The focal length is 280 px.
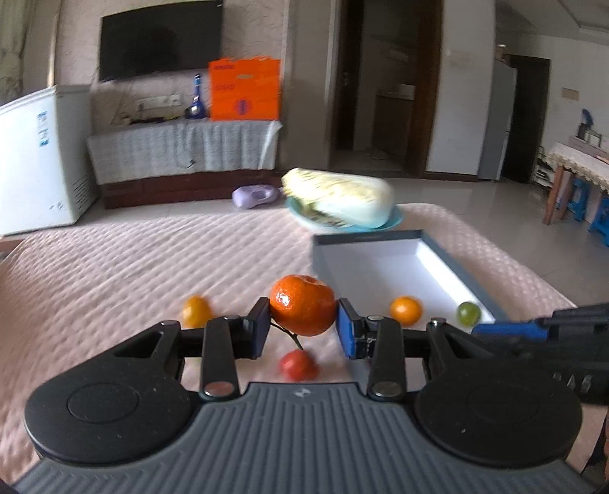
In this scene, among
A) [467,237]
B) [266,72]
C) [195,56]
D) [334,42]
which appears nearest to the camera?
[467,237]

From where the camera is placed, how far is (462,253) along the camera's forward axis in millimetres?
430

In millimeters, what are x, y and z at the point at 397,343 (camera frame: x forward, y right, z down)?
(83, 30, 34)

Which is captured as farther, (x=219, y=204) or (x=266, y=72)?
(x=219, y=204)

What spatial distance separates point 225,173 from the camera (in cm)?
167.5

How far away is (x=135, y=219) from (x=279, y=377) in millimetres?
1606

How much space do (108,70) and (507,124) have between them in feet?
13.128

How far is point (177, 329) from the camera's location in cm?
8.8

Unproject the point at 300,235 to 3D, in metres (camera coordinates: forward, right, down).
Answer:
(0.454, -0.005, -0.005)

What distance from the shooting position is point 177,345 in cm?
8.4

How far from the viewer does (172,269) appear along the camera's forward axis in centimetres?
35.1

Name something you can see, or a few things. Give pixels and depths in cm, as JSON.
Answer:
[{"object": "box", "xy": [373, 274], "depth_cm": 36.5}, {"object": "blue plate", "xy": [396, 222], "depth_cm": 45.9}, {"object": "large orange mandarin", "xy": [303, 305], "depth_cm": 13.6}, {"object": "napa cabbage", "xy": [339, 200], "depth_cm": 45.9}]

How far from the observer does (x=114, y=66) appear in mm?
1381

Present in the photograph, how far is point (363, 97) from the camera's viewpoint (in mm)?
3195

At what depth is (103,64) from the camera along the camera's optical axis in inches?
52.61

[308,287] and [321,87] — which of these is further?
[321,87]

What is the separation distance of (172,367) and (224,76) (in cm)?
168.0

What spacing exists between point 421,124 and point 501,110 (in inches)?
46.08
